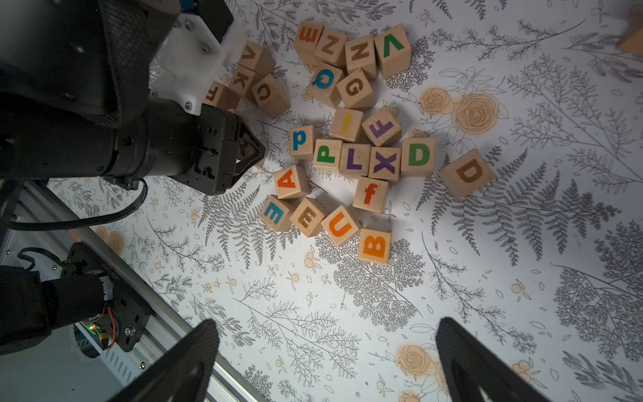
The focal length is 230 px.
i need the depth for the surface at [274, 224]
Answer: about 25 centimetres
Measure how much further back the surface at [163, 282] is relative to the surface at [89, 64].
Answer: about 23 centimetres
From the camera, how far is the surface at [542, 35]?
Answer: about 21 centimetres
How far is the surface at [60, 100] from where the picture was taken?
Answer: about 10 centimetres
Which has the larger distance to the camera, the surface at [231, 226] or the surface at [547, 132]?
Answer: the surface at [231, 226]
Estimate how far the surface at [231, 226] lies from the surface at [163, 282] in the physical scene.
Answer: about 14 centimetres
